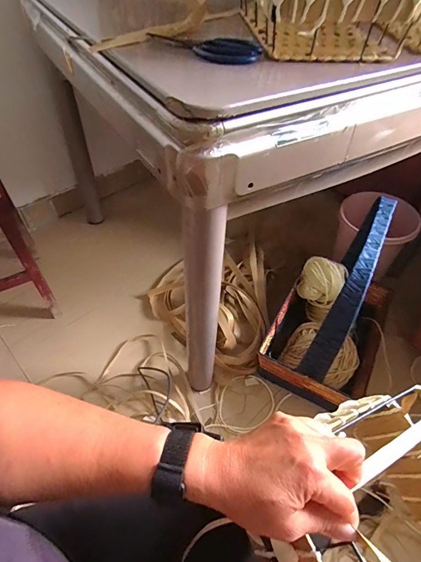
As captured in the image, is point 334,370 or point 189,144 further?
point 334,370

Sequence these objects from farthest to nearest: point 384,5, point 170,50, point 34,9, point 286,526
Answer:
point 34,9
point 170,50
point 384,5
point 286,526

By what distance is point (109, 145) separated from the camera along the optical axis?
1.41 meters

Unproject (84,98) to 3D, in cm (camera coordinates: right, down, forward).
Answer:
(-45.2, -65.2, 121.8)

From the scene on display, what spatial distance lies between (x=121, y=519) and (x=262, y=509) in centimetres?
21.7

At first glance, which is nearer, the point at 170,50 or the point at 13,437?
the point at 13,437

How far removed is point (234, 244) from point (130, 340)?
56.3 centimetres

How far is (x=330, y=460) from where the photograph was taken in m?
0.27

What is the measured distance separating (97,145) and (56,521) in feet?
4.39

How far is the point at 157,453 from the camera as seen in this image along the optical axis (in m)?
0.28

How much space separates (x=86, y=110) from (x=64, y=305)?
72.5 centimetres

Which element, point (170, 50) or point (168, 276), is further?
point (168, 276)

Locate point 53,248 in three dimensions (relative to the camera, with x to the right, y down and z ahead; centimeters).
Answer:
(-64.4, -13.2, 139.8)

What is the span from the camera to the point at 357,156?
1.828ft

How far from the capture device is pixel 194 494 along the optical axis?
0.27 meters

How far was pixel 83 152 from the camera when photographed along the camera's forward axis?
1.41 metres

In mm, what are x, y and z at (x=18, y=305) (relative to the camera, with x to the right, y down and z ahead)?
(-643, 83, 1141)

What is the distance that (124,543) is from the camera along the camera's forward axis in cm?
37.1

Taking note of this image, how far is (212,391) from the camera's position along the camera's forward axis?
96.3 cm

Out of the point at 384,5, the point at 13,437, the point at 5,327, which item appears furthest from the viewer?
the point at 5,327

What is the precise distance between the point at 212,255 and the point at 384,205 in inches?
18.38

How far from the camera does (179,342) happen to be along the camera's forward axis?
3.512ft

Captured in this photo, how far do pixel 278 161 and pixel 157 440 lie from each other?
372mm
